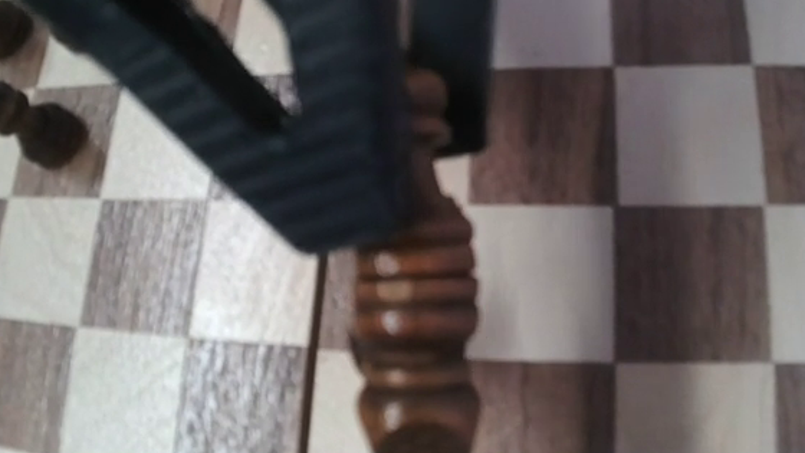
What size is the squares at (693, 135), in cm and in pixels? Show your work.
Real span ~ 3.0 cm
Edge pixels: (615, 138), (759, 134)
Apparent span = sqrt((759 - 615)**2 + (138 - 134)**2) = 144 px
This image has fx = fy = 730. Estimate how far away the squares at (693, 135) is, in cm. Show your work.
Distance = focal length * real span / apparent span = 730 * 3.0 / 144 = 15.2 cm
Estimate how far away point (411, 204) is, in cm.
8.7
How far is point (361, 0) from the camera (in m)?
0.067
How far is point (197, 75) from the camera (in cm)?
7.7
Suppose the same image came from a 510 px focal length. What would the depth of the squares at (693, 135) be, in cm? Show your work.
Distance = focal length * real span / apparent span = 510 * 3.0 / 144 = 10.6 cm
